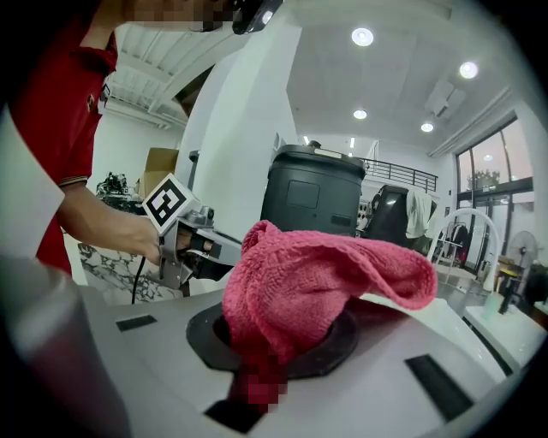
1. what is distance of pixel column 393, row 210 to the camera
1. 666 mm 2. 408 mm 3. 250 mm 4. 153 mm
1. 666 mm
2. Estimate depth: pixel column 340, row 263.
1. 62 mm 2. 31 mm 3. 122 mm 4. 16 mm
1. 62 mm
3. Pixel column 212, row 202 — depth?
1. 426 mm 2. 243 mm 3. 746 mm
1. 426 mm
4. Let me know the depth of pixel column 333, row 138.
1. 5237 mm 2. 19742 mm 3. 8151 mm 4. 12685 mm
1. 5237 mm
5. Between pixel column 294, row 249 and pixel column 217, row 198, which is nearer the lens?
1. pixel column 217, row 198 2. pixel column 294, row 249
2. pixel column 294, row 249
